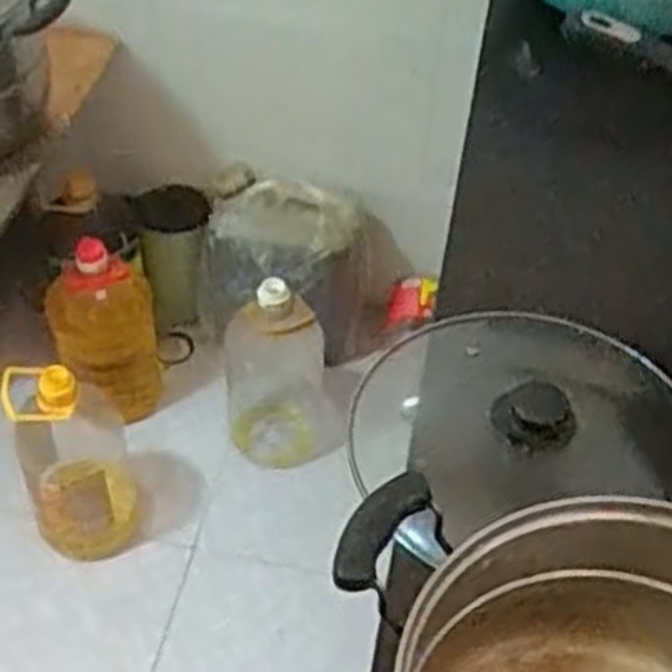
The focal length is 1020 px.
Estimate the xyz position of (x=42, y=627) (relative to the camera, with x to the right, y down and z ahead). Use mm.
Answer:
(-439, 435, 1485)

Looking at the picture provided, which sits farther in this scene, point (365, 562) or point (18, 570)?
point (18, 570)

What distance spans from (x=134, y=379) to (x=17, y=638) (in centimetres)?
44.0

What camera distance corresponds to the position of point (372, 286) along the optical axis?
5.972 ft

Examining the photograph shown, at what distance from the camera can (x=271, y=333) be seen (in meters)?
1.46

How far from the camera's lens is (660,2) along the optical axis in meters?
1.11

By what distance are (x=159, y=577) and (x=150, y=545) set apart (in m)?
0.06

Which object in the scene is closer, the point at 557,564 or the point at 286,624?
the point at 557,564

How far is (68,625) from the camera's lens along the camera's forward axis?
1491 mm

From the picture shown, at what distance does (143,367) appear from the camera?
1639 millimetres

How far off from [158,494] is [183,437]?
10.2 cm

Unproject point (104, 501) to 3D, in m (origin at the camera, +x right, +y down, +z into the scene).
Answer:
(-0.337, 0.241, 1.458)

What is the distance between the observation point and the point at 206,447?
1.66 metres

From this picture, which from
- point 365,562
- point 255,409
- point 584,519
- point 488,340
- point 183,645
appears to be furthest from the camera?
point 255,409

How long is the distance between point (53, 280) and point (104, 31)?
403 millimetres

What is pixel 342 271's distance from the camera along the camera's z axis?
166.7cm

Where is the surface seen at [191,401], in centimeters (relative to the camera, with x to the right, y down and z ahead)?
(-24.2, 11.0, 169.5)

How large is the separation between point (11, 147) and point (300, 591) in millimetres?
762

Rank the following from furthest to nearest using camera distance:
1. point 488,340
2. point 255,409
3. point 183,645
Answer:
point 255,409
point 183,645
point 488,340

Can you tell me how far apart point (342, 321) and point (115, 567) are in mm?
552

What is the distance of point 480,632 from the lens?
0.63m

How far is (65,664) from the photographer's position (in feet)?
4.78

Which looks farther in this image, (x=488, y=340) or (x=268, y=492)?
(x=268, y=492)
